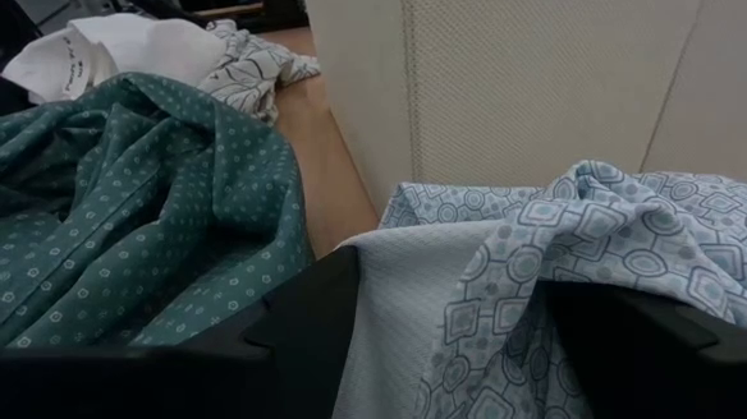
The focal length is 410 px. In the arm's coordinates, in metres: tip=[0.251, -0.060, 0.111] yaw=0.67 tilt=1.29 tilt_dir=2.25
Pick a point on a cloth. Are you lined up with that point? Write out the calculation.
Cloth: at (441, 372)
Where the gripper would land if it went straight down: (454, 260)
Error right in the picture ≈ -0.005 m
Error up in the picture ≈ -0.032 m
Picture right, in the arm's axes = (cos(yaw), sin(yaw)) = (cos(0.67), sin(0.67)) = (0.784, 0.621)
Picture up, in the arm's axes = (-sin(yaw), cos(yaw)) = (-0.621, 0.784)
Move = error right × picture right + error up × picture up = -0.005 × (0.784, 0.621) + (-0.032) × (-0.621, 0.784) = (0.016, -0.028) m
Goal = tip + move = (0.251, -0.060) + (0.016, -0.028) = (0.267, -0.088) m
Length of the move = √(0.016² + (-0.028)²) = 0.032 m
Lined up (within 0.02 m)? 0.032 ≥ 0.02, so no
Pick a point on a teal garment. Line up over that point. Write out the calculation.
Teal garment: at (155, 233)
Where the gripper would land if it went straight down: (454, 260)
Error right in the picture ≈ -0.131 m
Error up in the picture ≈ 0.062 m
Picture right, in the arm's axes = (cos(yaw), sin(yaw)) = (cos(0.67), sin(0.67)) = (0.784, 0.621)
Picture up, in the arm's axes = (-sin(yaw), cos(yaw)) = (-0.621, 0.784)
Move = error right × picture right + error up × picture up = -0.131 × (0.784, 0.621) + 0.062 × (-0.621, 0.784) = (-0.141, -0.033) m
Goal = tip + move = (0.251, -0.060) + (-0.141, -0.033) = (0.110, -0.093) m
Length of the move = √((-0.141)² + (-0.033)²) = 0.145 m
Already lined up (within 0.02 m)? 0.145 ≥ 0.02, so no
